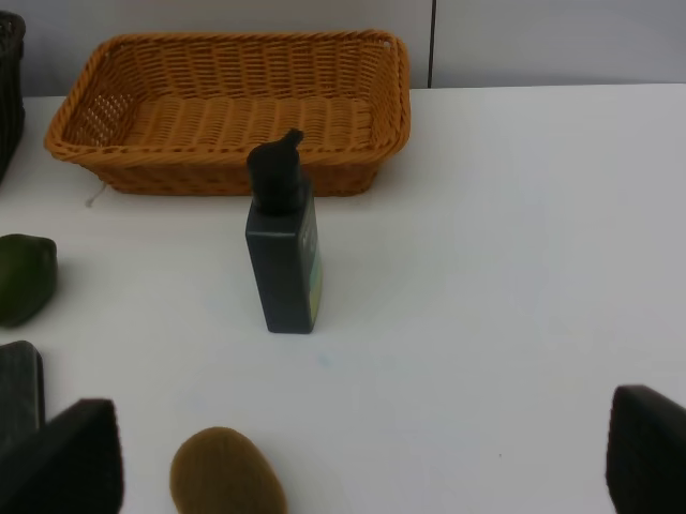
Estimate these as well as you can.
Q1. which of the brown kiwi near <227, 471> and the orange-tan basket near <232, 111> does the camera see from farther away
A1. The orange-tan basket

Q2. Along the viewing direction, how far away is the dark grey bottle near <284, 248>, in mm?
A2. About 387 mm

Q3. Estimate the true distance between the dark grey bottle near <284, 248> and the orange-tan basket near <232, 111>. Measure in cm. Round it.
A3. About 32 cm

